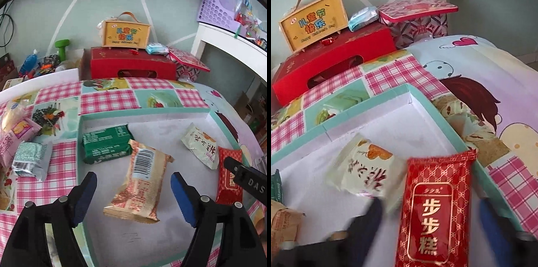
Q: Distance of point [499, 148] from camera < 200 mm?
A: yes
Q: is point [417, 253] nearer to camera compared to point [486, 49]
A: yes
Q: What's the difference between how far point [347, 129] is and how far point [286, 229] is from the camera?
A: about 98 mm
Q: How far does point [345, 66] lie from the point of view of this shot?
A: about 425 mm
